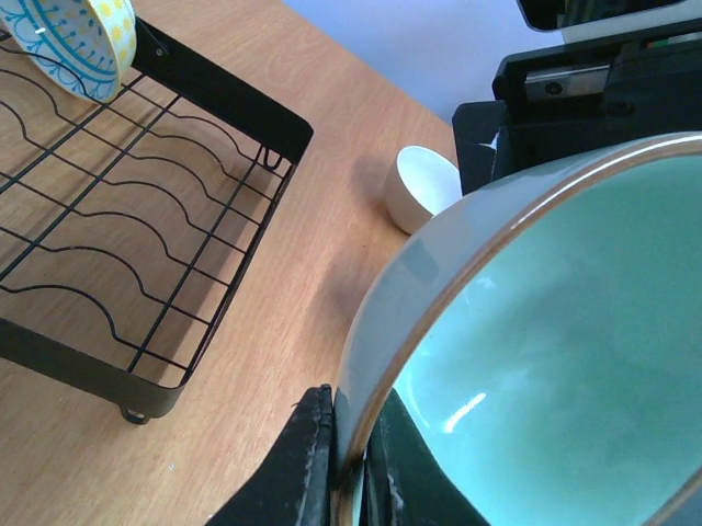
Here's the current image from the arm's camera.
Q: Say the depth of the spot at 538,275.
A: 12.5 cm
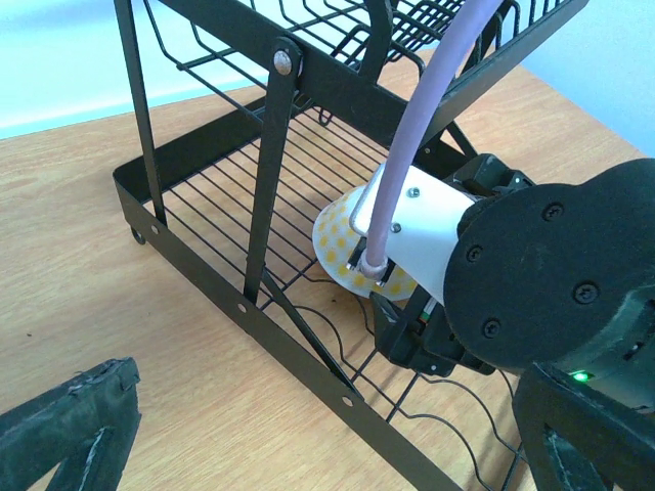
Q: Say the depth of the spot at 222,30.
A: 15.7 cm
